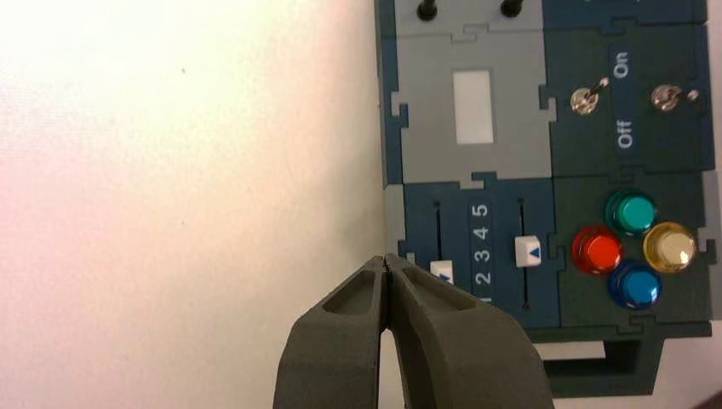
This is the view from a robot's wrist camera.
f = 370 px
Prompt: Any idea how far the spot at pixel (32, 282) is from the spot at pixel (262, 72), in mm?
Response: Estimated: 287mm.

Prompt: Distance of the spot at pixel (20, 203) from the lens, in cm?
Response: I'd say 34.0cm.

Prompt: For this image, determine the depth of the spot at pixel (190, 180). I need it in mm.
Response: It's 337mm away.

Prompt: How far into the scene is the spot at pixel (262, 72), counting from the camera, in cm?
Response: Approximately 34.0cm.

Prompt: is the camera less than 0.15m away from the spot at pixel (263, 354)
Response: No

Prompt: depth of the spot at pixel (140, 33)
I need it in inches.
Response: 13.6in or so.

